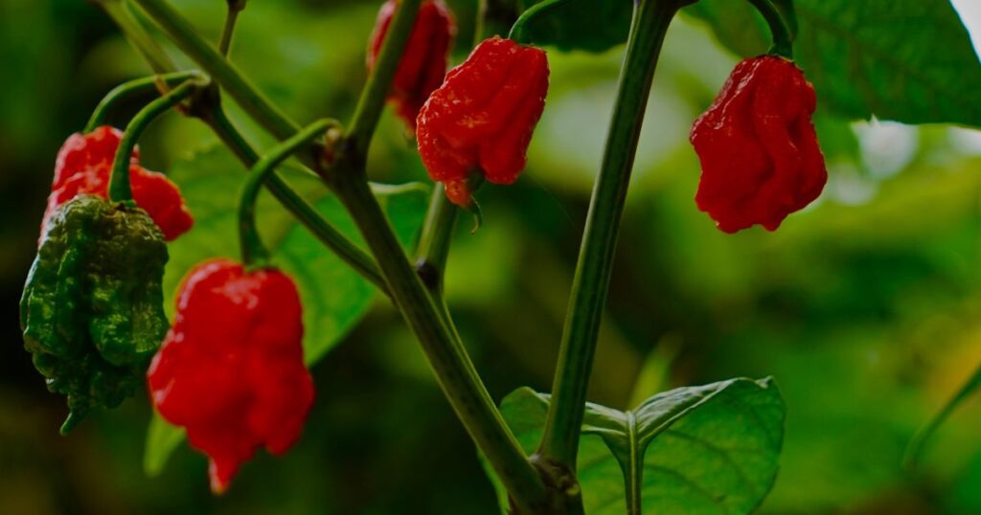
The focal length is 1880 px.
How far apart are the broad green leaf near (287, 250) and the drooping pepper near (95, 303) in real space, point to point?
Options: 25 cm | 14 cm
14 cm

By how much does the camera's distance to the broad green leaf near (287, 250) exceed its distance to the green plant stem near (440, 347)?
Options: 15 cm | 30 cm
15 cm

I want the depth gap: how far behind the drooping pepper near (95, 303) is point (594, 30)?
Options: 17 cm | 4 cm | 8 cm
8 cm

I'm wondering how far the green plant stem near (440, 347) is from the red chili pepper near (234, 365).
Options: 14 cm | 4 cm | 8 cm | 2 cm
8 cm

How far from the camera would you say the red chili pepper near (234, 365) is?
Options: 45 cm | 24 cm
45 cm

Give me the range from the camera to point (856, 112).
Options: 47 cm | 31 cm
47 cm

depth from camera for point (212, 383)
Options: 45 cm | 64 cm
45 cm

Where along the depth axis is point (749, 202), counting from the camera?
Options: 25 cm | 41 cm | 65 cm | 105 cm
41 cm

